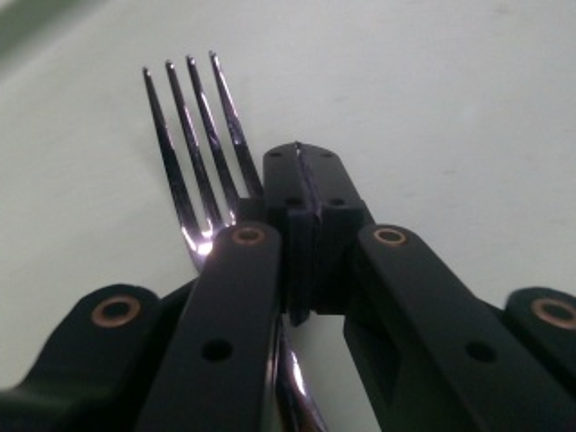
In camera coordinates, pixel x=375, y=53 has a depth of 12.1 cm.
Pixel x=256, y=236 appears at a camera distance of 8.0 cm.
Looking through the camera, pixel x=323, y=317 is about 10.7 cm away.
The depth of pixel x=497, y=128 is 12.6 cm.
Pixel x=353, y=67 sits 11.9 cm from the camera.
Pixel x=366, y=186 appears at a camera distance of 11.5 cm.
